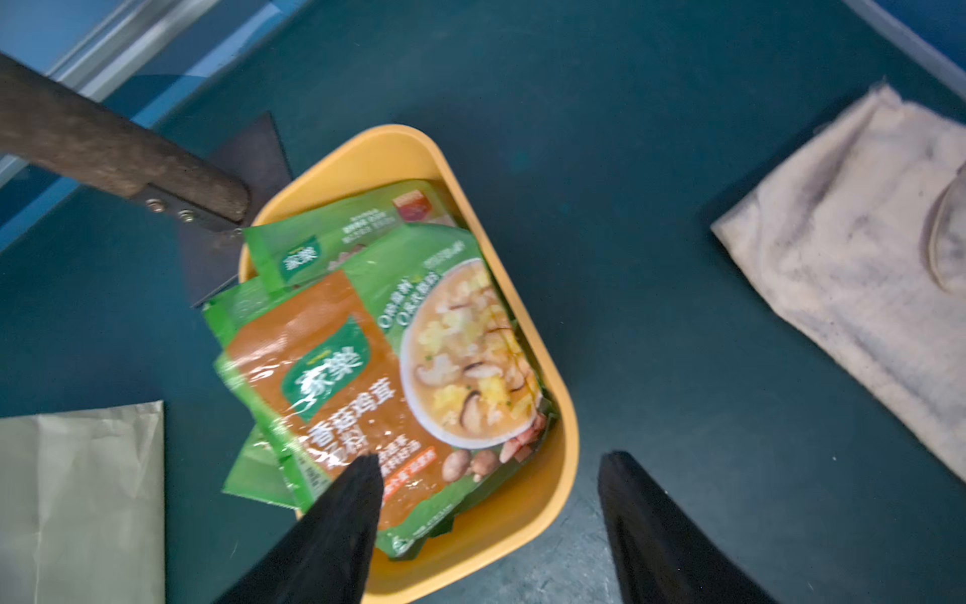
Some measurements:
* **gripper-frame offset to the yellow tub at (390, 154):** 6.8 cm left; 5.7 cm up; 19.1 cm forward
